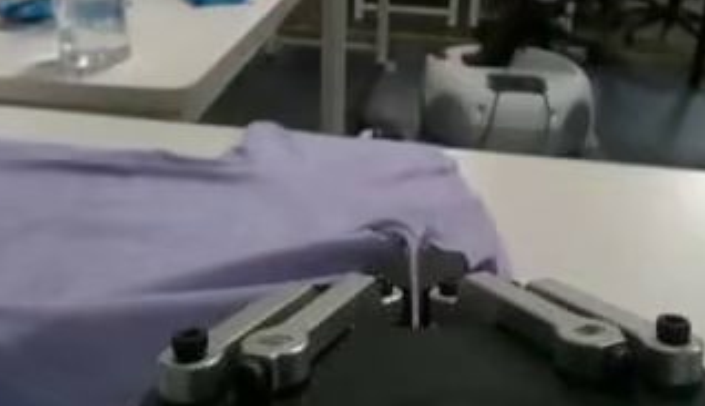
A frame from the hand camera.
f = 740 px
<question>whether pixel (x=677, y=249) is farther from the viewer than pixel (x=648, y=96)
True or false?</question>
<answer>false</answer>
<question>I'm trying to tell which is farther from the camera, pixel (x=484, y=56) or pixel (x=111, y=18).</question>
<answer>pixel (x=484, y=56)</answer>
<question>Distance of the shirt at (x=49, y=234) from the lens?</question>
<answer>approximately 50 centimetres</answer>
